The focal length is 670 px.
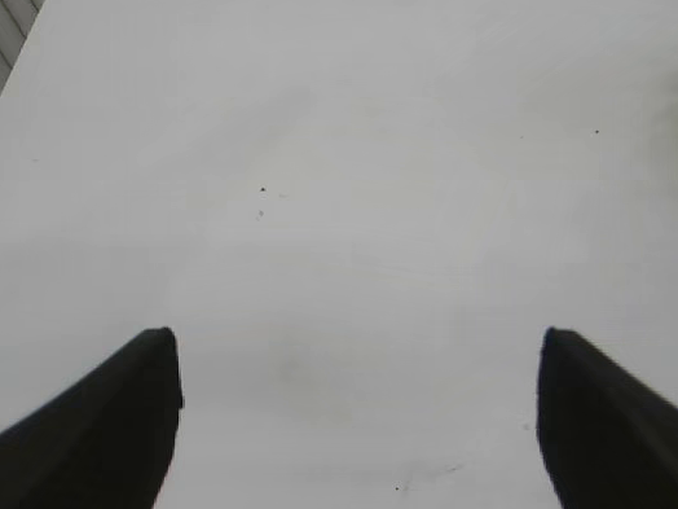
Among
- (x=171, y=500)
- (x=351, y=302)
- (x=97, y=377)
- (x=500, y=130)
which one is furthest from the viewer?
(x=500, y=130)

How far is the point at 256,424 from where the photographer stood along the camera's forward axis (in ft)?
1.16

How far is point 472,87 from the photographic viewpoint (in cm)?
48.0

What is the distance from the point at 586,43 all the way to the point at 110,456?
50.1 centimetres

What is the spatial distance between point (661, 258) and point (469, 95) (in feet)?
0.57

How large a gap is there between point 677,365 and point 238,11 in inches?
16.15

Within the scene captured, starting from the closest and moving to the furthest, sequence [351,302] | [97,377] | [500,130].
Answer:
1. [97,377]
2. [351,302]
3. [500,130]

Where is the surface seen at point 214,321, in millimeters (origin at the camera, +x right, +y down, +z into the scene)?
(-71, 38, 386)

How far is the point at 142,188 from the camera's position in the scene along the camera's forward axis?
17.41 inches

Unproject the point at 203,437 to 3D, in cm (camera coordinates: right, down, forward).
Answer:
(-6.9, 9.3, 35.1)

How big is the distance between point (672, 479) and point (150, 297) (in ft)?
1.15

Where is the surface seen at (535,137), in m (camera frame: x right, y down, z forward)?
(0.134, -0.080, 0.451)

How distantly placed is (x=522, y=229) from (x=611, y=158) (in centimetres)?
8.8

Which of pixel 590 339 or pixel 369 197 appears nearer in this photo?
pixel 590 339

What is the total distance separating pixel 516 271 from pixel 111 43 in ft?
1.18

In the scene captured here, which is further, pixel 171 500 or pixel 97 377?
pixel 171 500

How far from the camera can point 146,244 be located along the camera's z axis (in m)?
0.42

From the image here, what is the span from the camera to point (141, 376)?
10.2cm

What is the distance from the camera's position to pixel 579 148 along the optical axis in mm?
444

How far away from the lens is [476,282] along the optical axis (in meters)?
0.39

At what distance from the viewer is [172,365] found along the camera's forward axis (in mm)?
118

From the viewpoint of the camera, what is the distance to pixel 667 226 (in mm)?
406
